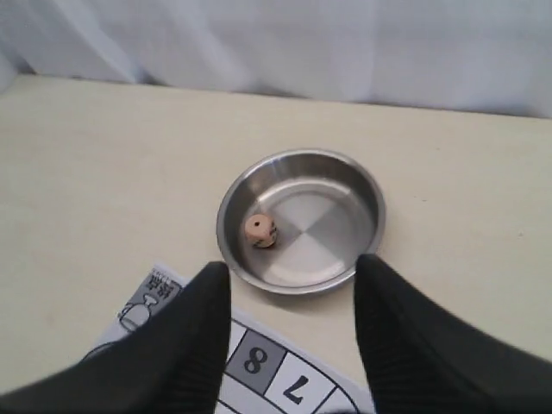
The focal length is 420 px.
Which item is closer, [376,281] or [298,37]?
[376,281]

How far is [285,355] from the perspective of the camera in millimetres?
407

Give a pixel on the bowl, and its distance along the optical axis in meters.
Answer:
[301,156], 0.497 meters

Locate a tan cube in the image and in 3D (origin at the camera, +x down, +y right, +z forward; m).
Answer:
(259, 229), at (0.043, -0.017, 0.458)

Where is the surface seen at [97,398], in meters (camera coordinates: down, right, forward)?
(0.026, -0.022, 0.054)

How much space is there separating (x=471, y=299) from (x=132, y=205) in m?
0.412

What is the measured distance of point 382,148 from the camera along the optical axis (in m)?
0.527

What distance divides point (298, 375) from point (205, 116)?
0.390 meters

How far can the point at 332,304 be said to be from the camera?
1.397 feet

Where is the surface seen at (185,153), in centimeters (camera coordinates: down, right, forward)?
(-5.3, -12.6, 59.8)

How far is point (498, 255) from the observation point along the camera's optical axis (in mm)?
419

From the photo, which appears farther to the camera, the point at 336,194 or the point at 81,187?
the point at 81,187

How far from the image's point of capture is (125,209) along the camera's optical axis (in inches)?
22.03

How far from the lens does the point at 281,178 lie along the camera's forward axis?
51.4cm

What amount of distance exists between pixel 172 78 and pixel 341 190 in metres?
0.359

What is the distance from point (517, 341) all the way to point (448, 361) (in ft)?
1.225

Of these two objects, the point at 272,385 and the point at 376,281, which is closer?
the point at 376,281

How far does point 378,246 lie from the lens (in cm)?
40.3

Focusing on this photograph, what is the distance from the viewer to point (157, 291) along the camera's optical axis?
0.477 m
